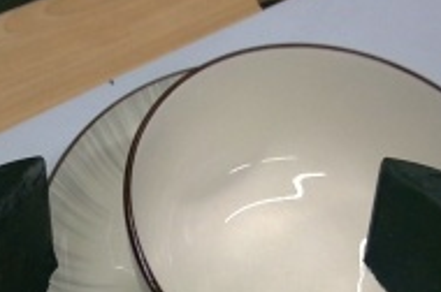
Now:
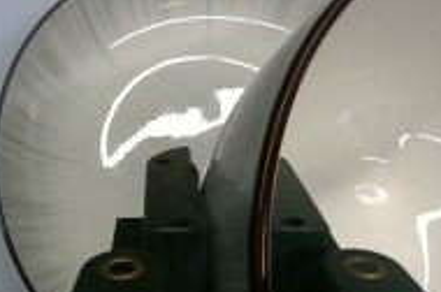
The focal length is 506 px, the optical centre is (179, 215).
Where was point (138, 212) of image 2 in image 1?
out of view
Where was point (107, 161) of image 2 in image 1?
hidden
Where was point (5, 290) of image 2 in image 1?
out of view
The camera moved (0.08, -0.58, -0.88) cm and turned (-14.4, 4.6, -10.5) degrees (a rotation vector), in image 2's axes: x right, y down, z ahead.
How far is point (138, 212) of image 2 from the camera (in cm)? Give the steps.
In image 1: out of view, so can't triangulate
Depth by eye ≈ 19.5 cm
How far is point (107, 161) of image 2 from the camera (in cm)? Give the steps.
In image 1: hidden, so can't triangulate
Depth by eye ≈ 19.8 cm
